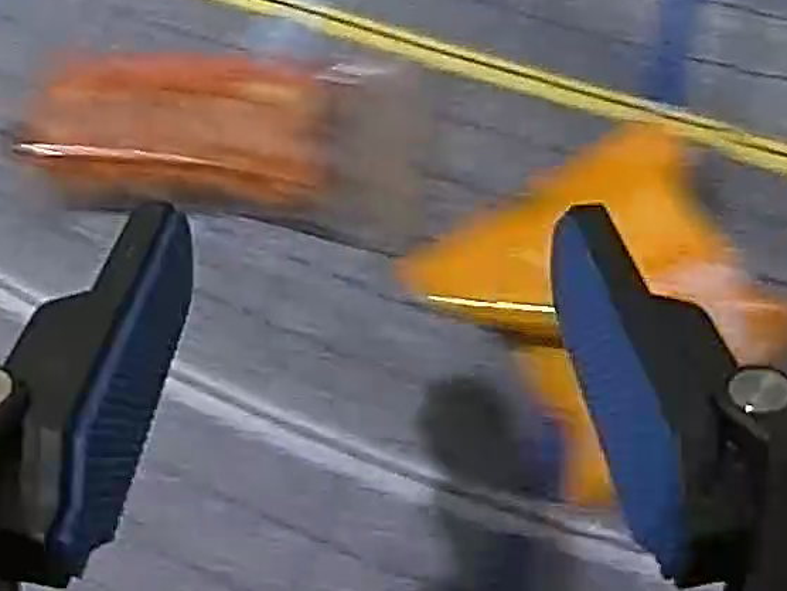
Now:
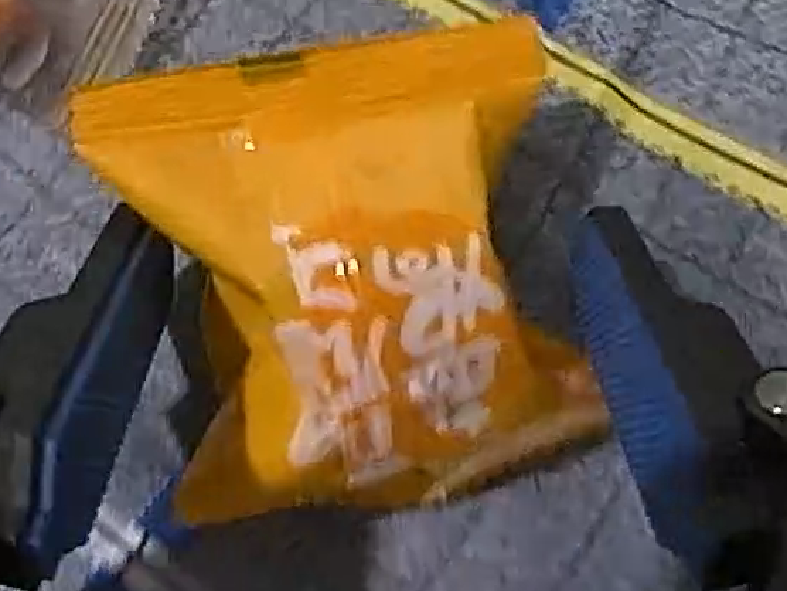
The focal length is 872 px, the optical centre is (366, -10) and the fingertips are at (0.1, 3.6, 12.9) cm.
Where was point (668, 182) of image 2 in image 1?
[777, 183]
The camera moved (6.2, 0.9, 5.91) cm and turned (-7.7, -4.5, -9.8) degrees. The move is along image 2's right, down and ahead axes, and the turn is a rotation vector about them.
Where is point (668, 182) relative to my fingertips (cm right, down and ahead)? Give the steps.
Same point in image 1: (777, 183)
Lens distortion: too large to triangulate
Estimated depth ≈ 13.8 cm
Right of the camera ≈ 5.1 cm
Down from the camera ≈ 3.2 cm
Offset = (right, down, depth) − fingertips = (5.1, 3.2, 13.8) − (0.1, 3.6, 12.9) = (5.0, -0.4, 0.9) cm
Between the fingers? maybe
